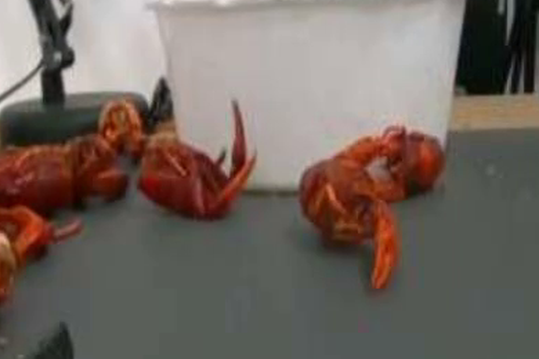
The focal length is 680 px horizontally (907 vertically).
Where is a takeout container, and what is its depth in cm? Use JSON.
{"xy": [325, 66], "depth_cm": 38.0}
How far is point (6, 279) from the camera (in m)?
0.257
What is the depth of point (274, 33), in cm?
37.6
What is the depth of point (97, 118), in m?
0.604
